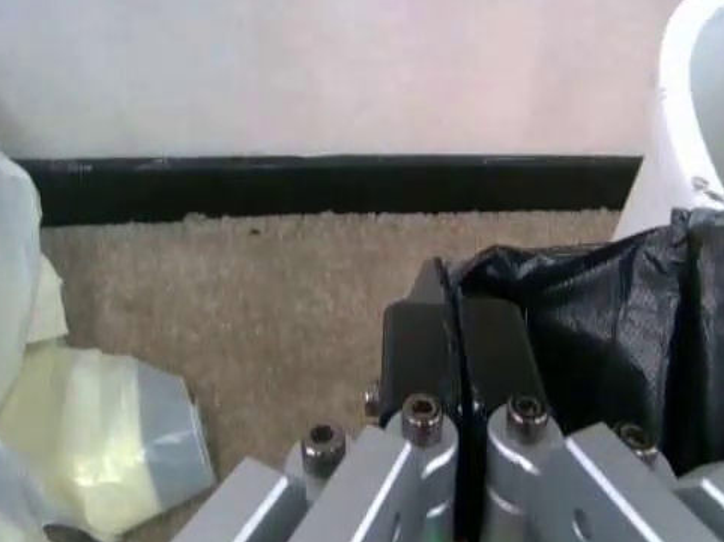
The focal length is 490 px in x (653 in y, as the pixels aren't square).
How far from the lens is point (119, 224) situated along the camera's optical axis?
0.451 m

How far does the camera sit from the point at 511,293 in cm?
12.5

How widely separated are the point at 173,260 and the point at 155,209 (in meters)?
0.042

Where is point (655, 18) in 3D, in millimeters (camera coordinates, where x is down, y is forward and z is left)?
(-161, 399, -250)

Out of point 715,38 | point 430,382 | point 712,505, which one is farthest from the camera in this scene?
point 715,38

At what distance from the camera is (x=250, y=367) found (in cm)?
39.3

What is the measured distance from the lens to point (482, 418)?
8.9 cm

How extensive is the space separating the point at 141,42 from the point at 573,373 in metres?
0.364

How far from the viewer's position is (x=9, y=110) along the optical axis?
1.296 feet

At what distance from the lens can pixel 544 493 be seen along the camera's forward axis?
3.13 inches

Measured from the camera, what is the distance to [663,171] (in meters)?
0.143

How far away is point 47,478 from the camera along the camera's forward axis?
0.271m

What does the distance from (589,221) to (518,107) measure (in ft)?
0.451

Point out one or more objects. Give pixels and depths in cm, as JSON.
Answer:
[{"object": "garbage bag", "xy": [703, 344], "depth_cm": 9.5}, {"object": "pale crumpled bag", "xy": [57, 436], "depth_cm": 29.9}]

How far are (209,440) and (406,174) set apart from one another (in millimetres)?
246

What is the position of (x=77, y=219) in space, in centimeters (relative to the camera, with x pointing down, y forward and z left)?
(-3.3, 44.4, 24.7)

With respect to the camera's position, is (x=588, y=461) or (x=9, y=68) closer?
(x=588, y=461)

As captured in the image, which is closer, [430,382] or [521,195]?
[430,382]
